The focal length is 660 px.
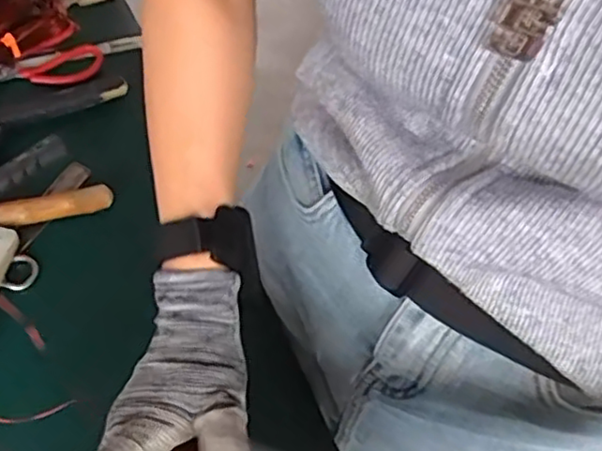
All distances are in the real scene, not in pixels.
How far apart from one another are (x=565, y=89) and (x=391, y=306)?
201 mm

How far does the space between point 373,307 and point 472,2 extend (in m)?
0.23

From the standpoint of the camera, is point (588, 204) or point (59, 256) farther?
point (59, 256)

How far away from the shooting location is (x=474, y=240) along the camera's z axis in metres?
0.29

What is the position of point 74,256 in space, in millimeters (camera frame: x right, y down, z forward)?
(-197, 27, 547)

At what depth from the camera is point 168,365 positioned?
1.181ft

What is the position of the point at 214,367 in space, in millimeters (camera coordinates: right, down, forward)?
(-49, 78, 360)

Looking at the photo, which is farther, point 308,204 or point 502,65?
point 308,204

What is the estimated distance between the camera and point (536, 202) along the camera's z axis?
28.5 centimetres

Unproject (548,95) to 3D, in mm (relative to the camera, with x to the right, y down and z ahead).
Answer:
(71, -39, 218)

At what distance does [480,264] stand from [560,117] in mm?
94

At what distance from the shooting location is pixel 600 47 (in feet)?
0.67

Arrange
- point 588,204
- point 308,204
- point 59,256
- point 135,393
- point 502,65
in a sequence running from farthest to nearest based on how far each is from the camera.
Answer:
point 59,256 > point 308,204 > point 135,393 > point 588,204 > point 502,65

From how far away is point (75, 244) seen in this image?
0.55 metres

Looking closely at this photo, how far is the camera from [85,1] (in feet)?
2.44

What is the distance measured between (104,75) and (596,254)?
51.7 cm

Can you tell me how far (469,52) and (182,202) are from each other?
0.680ft

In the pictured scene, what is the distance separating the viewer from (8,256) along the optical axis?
51.7 cm

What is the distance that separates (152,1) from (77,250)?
25.6 cm

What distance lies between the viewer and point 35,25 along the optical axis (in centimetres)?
67.4

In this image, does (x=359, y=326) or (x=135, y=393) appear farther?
(x=359, y=326)

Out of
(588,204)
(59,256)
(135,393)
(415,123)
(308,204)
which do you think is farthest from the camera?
(59,256)

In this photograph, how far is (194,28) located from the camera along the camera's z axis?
377mm
